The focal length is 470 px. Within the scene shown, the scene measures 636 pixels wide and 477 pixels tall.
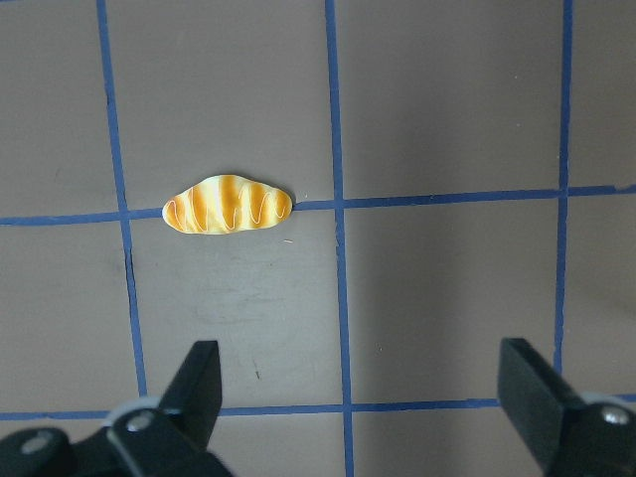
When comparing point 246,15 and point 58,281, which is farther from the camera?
point 58,281

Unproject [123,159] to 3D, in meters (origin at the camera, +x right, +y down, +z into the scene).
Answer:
(-0.219, -0.084, 0.502)

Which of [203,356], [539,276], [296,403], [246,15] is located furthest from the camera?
[296,403]

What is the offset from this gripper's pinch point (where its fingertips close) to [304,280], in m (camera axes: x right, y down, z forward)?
(-0.035, 0.010, 0.356)

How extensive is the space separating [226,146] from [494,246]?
30.7 cm

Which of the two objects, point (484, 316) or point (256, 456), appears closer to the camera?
point (484, 316)

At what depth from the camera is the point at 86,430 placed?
55.3 centimetres

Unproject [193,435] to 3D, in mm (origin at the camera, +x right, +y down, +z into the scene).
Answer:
(-32, 48, 113)

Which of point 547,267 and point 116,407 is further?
point 116,407

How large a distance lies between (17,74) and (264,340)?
1.282 feet

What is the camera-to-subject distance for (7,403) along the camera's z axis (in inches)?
21.74

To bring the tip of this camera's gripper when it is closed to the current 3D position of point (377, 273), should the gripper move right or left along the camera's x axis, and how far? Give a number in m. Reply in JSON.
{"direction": "right", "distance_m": 0.045}

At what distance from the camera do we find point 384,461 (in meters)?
0.55

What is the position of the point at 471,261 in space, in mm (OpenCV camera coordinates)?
(158, 27, 505)

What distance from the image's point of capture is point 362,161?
49.3 centimetres

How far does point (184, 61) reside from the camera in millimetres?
484

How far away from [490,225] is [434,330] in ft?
0.43

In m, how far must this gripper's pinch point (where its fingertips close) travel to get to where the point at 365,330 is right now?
0.37

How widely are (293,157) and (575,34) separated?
0.31 metres

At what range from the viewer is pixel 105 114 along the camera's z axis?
0.49 metres

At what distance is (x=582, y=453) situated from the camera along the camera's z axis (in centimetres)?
8.3

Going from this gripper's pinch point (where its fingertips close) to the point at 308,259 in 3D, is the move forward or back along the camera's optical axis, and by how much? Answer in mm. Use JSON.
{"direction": "forward", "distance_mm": 352}

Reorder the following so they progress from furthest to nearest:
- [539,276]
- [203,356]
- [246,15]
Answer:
[539,276] → [246,15] → [203,356]

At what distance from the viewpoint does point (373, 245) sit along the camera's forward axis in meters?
0.51

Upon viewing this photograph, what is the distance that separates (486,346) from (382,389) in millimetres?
127

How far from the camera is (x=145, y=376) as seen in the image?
54.0 centimetres

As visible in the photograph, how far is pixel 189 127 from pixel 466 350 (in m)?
0.39
